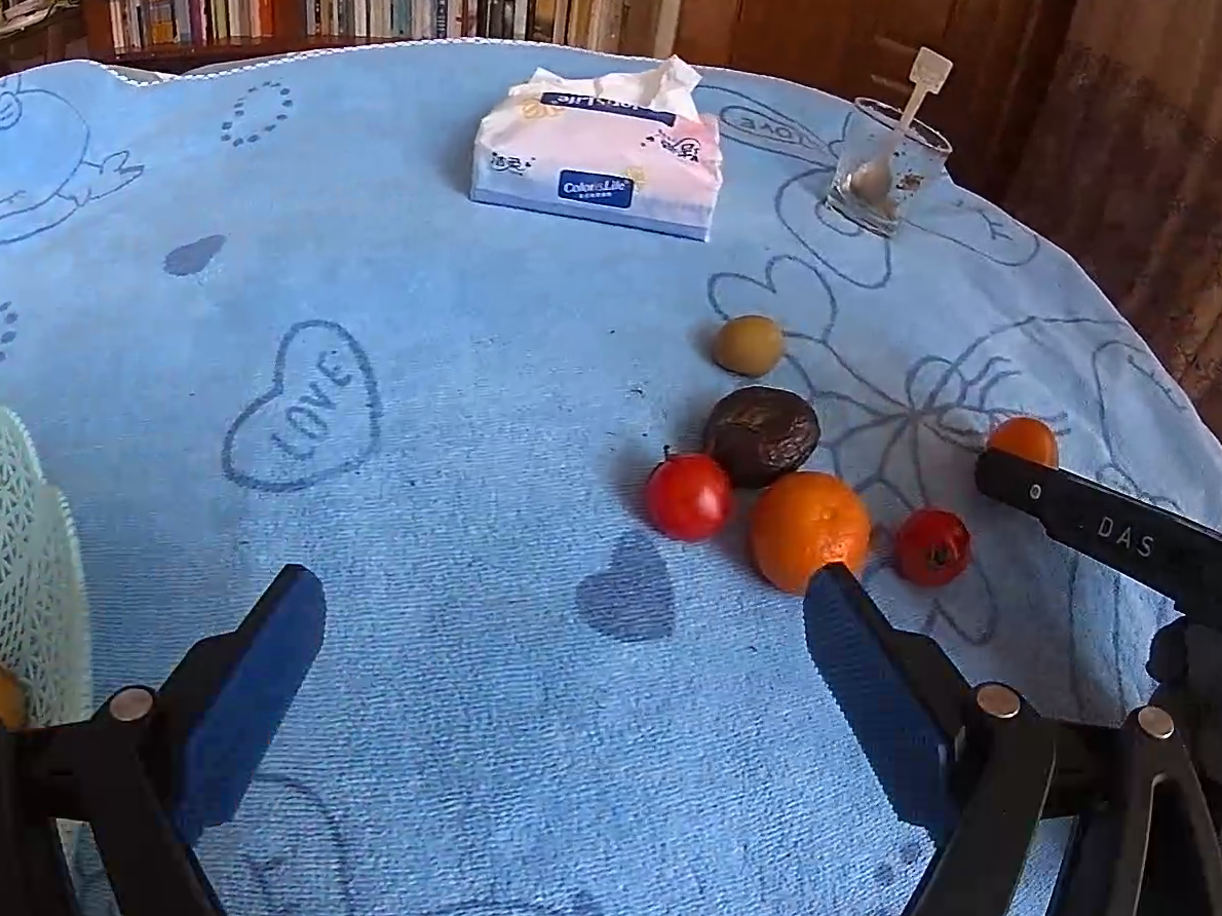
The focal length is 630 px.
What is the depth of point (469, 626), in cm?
17.0
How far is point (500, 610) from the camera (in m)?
0.175
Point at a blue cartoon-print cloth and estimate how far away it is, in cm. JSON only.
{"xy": [563, 798], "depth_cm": 13.8}
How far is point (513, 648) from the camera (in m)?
0.167
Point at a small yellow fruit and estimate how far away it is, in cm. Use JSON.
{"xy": [751, 344], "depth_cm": 24.6}
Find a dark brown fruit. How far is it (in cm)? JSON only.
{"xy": [757, 432], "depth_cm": 20.4}
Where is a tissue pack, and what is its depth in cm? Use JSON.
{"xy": [625, 150], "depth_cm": 29.6}
